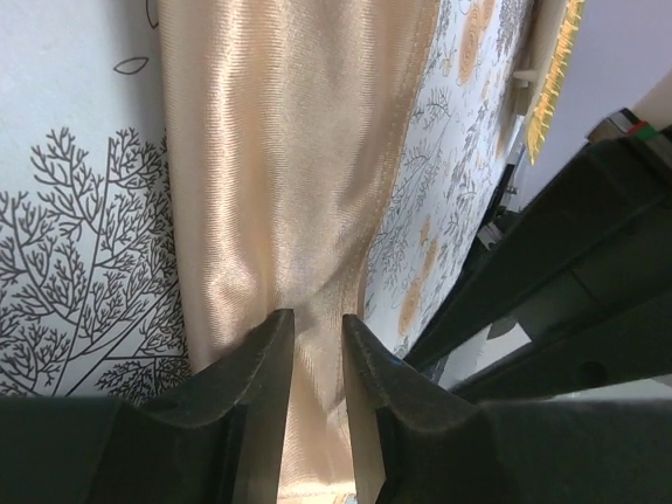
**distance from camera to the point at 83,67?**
76 millimetres

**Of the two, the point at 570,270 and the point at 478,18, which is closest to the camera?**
the point at 570,270

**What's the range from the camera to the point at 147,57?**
87 millimetres

